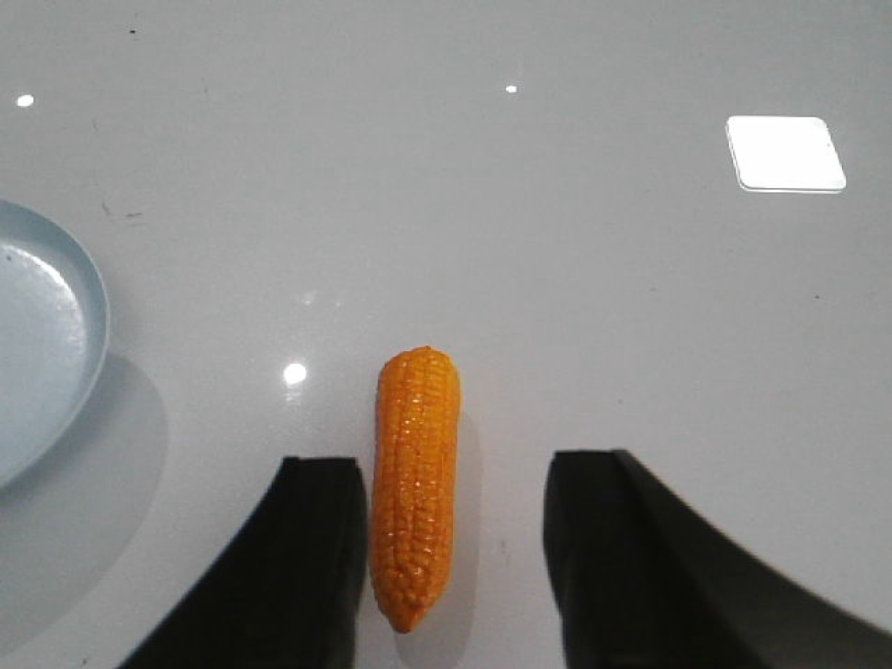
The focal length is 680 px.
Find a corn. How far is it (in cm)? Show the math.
Pixel: (420, 396)
Opposite edges: (406, 632), (421, 347)
Size in pixels = √((421 - 406)² + (632 - 347)²) = 285 px
Real size ≈ 13.6 cm
Distance = focal length · real size / size in pixels = 680 · 13.6 / 285 = 32.4 cm
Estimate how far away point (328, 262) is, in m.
0.449
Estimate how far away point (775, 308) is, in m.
0.423
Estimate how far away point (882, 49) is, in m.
0.570
